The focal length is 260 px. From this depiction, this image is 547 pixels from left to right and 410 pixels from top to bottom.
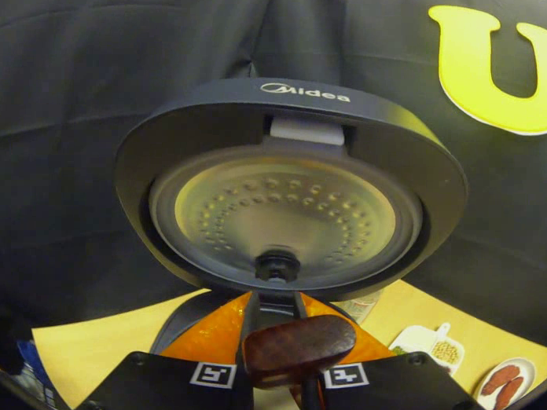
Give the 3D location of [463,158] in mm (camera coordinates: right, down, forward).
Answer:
(377, -99, 384)

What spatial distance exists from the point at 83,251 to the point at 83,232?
0.091 metres

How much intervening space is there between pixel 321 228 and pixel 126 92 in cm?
79.3

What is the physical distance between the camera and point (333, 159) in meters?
0.105

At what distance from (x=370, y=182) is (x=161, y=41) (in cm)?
87.8

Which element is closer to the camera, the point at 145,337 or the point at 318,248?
the point at 318,248

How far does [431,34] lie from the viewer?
0.392 m

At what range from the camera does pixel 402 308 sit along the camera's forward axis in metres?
0.429

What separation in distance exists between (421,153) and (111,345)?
1.850 feet

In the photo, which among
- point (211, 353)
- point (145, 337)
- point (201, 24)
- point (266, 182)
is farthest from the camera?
point (201, 24)

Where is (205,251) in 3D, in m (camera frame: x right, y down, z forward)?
(-0.062, 0.049, 0.220)

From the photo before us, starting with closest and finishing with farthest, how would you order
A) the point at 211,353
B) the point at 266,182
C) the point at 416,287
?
the point at 211,353
the point at 266,182
the point at 416,287

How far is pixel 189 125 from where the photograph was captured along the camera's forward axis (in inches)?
3.62

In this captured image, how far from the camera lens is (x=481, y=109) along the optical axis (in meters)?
0.320

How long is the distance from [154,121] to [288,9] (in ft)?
2.976

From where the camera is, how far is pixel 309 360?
64mm

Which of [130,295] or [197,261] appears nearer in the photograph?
[197,261]

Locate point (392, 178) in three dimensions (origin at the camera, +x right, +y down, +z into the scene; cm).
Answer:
(5.7, -1.4, 11.0)

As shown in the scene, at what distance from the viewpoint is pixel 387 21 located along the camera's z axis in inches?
18.16

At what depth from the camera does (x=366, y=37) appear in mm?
519

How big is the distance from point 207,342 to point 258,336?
0.081 ft

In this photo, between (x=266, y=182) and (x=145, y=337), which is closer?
(x=266, y=182)

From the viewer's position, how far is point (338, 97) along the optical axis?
0.302ft
